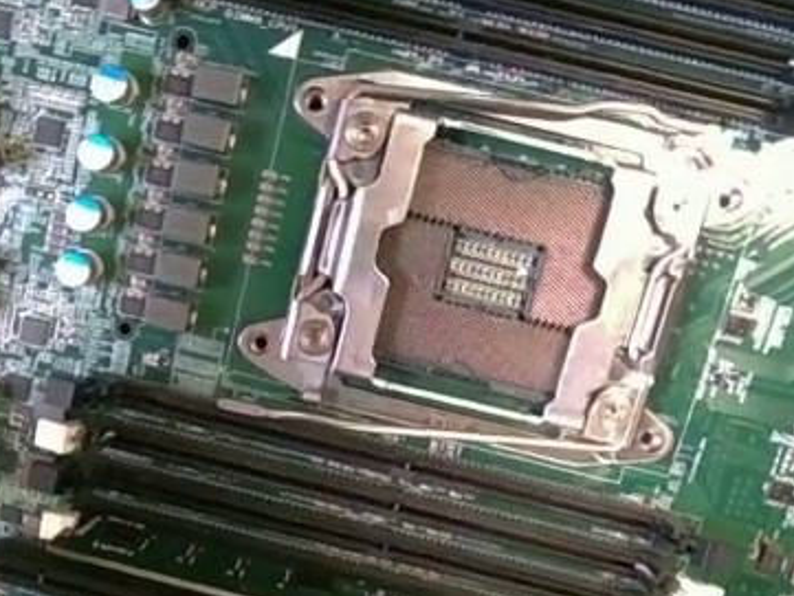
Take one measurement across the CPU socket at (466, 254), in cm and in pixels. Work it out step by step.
True span: about 8.2 cm
Edge pixels: (311, 226), (676, 294)
Apparent span = sqrt((676 - 311)^2 + (294 - 226)^2) = 371 px
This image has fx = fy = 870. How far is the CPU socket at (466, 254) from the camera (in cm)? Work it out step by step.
Distance = focal length * true span / apparent span = 870 * 8.2 / 371 = 19.2 cm
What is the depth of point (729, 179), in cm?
18.7
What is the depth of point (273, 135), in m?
0.196
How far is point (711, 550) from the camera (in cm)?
18.5
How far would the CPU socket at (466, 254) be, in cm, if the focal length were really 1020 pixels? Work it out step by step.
Distance = focal length * true span / apparent span = 1020 * 8.2 / 371 = 22.5 cm
